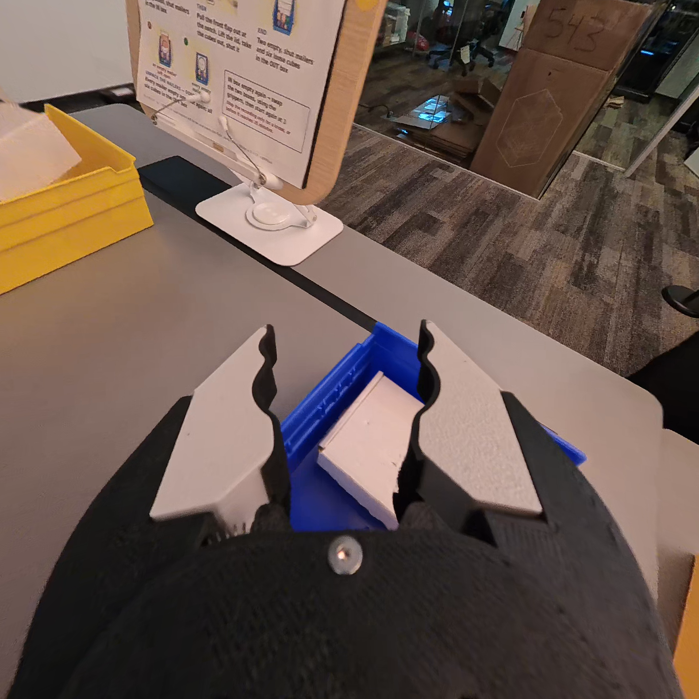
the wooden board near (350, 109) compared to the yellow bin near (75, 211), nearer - The wooden board.
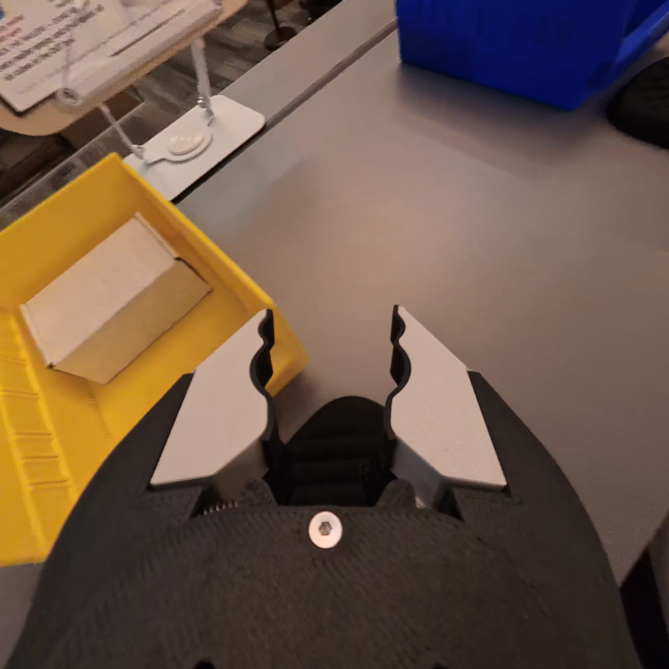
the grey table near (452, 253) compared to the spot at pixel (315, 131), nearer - The grey table near (452, 253).
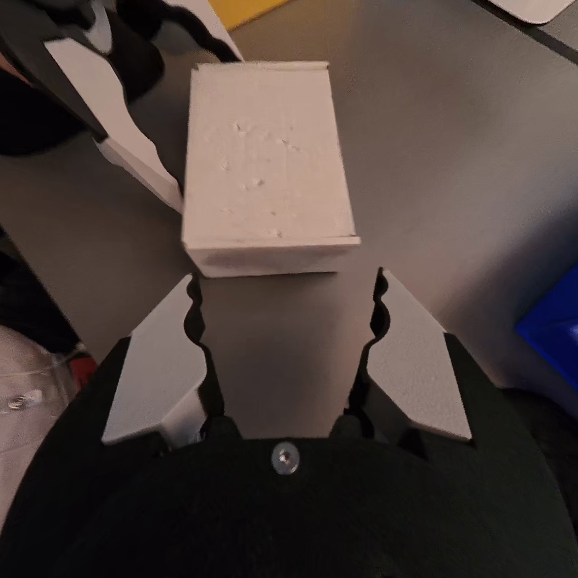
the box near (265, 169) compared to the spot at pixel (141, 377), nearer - The spot at pixel (141, 377).
